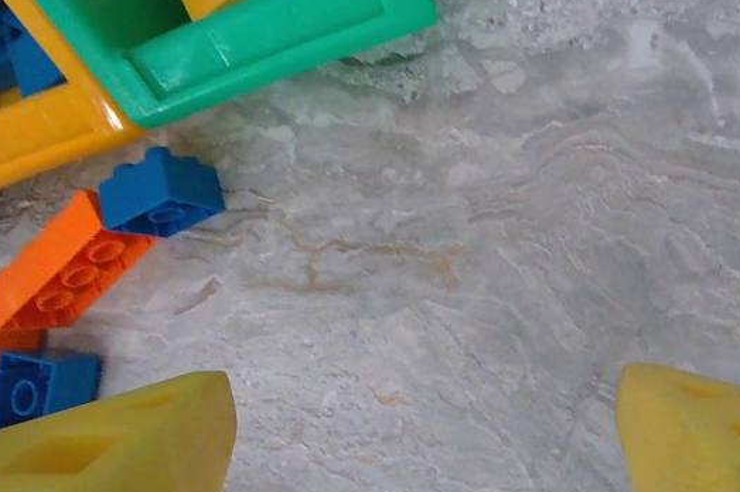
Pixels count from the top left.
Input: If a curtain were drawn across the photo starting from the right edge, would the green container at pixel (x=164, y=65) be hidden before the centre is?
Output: No.
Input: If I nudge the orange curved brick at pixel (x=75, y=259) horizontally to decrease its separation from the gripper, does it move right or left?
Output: Right.
